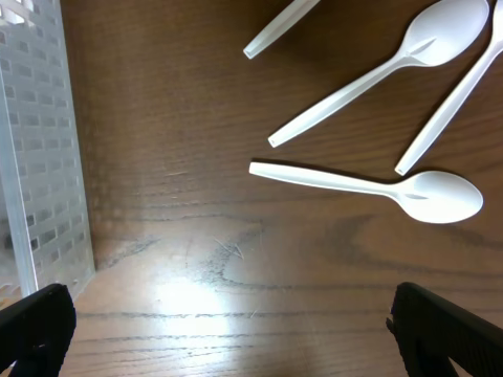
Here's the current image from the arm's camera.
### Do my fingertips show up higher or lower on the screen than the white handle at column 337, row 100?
The fingertips are lower in the picture.

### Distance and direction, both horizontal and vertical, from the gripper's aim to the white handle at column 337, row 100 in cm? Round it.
Move 8 centimeters right and 3 centimeters up.

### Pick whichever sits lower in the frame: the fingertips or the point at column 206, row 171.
The fingertips are lower in the frame.

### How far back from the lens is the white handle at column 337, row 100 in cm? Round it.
Its depth is about 23 centimeters.

